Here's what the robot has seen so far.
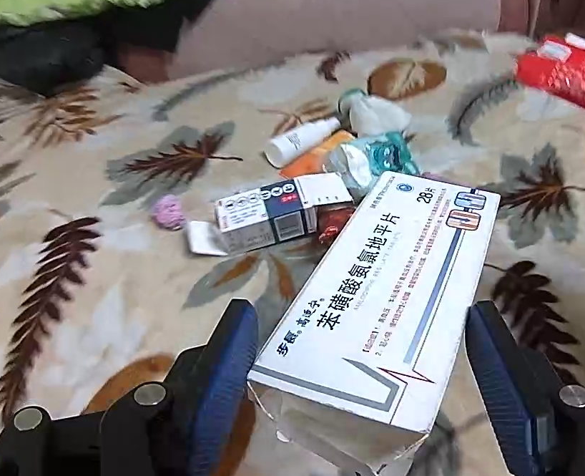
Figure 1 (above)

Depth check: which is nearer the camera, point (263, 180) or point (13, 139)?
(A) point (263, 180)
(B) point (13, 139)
A
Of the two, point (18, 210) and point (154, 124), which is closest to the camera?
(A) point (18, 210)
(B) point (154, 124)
A
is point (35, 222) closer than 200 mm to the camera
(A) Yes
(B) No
B
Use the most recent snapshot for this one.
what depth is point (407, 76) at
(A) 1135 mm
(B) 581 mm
B
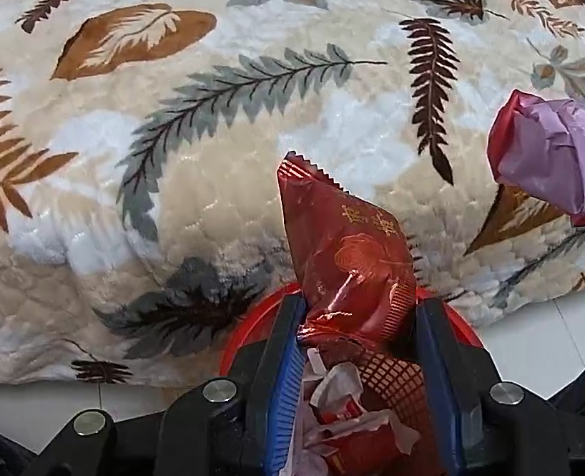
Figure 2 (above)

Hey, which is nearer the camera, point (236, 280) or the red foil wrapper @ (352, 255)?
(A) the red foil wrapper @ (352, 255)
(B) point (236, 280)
A
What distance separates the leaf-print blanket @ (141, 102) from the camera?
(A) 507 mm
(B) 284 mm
B
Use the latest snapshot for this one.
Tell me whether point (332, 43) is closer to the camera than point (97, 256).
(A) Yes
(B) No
B
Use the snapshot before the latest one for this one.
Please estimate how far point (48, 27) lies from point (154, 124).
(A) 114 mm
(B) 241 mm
B
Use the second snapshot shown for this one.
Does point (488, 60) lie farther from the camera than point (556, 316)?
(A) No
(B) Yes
A
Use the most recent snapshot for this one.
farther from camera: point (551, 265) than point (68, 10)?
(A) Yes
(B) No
A
